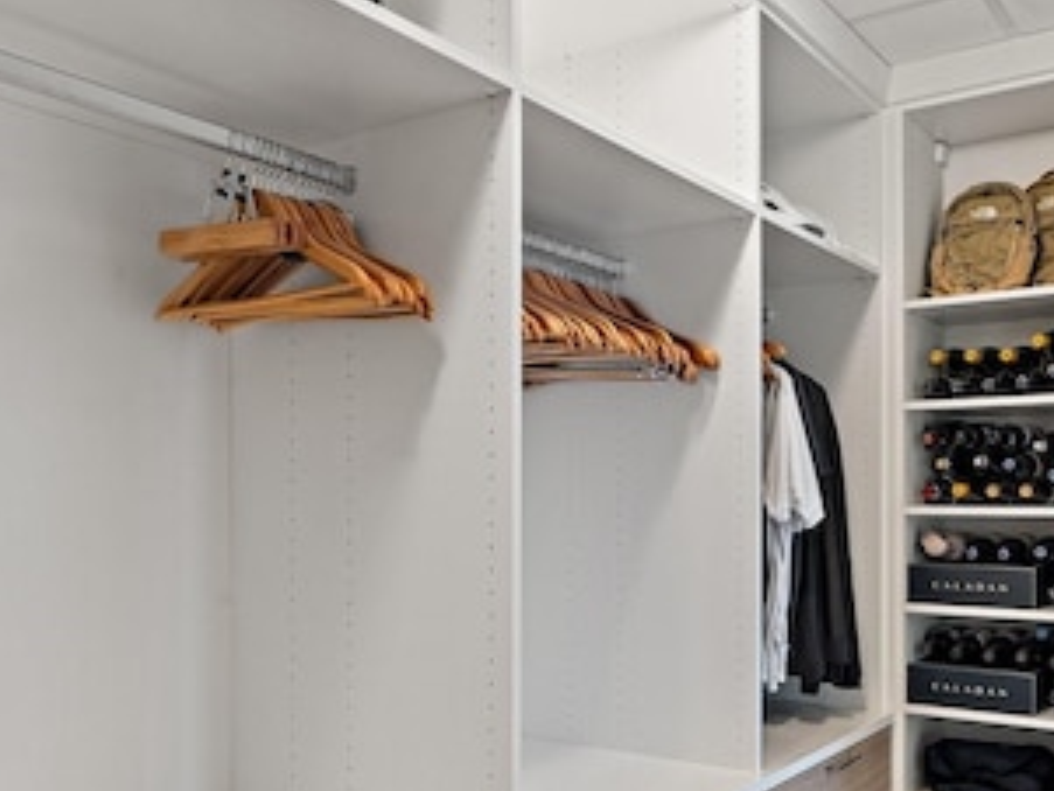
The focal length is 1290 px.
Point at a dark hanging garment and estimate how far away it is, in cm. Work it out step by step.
Location: (824, 561)
Edge pixels: (817, 383), (828, 684)
Size in the image = sqrt((828 - 817)^2 + (684 - 383)^2) = 301 px
Physical size: about 66.0 cm
Distance = focal length * physical size / size in the image = 1290 * 66.0 / 301 = 282.9 cm
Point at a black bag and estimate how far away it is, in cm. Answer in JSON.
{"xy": [999, 778], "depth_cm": 298.8}
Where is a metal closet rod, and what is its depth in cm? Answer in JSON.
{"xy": [131, 110], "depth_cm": 175.8}
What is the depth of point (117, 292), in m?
2.04
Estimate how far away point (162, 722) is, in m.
2.09
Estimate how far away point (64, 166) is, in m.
1.97
